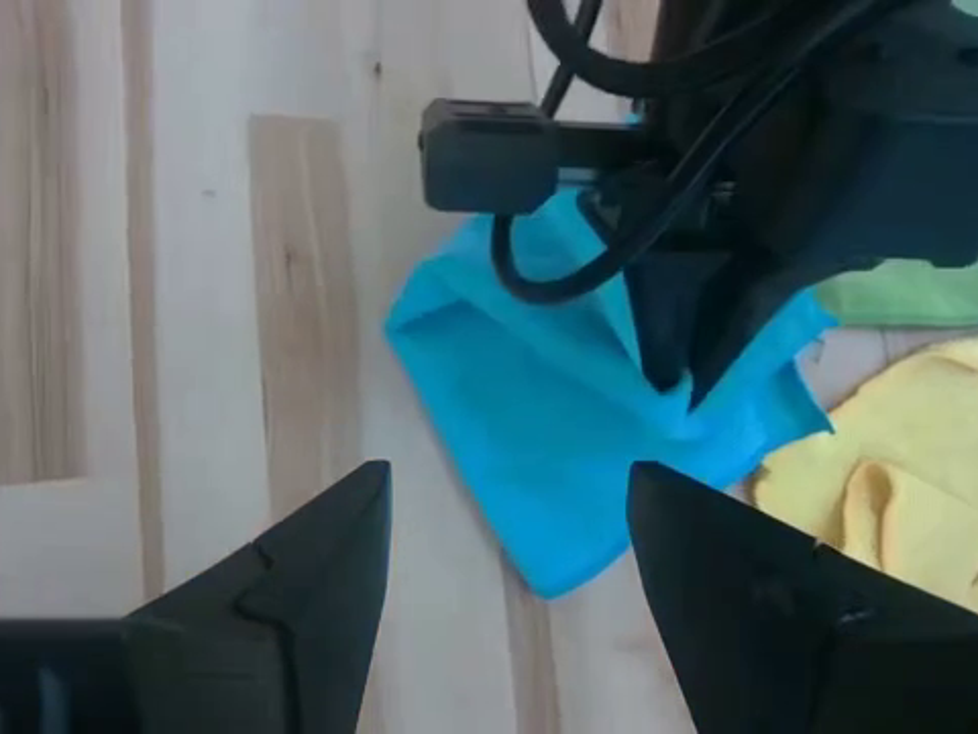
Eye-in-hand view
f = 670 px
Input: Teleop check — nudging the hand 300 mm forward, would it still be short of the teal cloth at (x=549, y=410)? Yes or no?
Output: no
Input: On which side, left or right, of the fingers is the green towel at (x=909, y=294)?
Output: right
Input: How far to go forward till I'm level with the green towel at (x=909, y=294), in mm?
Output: 265
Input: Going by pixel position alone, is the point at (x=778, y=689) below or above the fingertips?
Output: below
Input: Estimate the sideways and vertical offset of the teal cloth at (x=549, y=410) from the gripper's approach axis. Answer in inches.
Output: right 1.2 / down 2.2
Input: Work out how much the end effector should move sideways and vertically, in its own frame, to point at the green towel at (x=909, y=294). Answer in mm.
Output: right 247 / down 33
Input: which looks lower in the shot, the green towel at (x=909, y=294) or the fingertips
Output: the fingertips
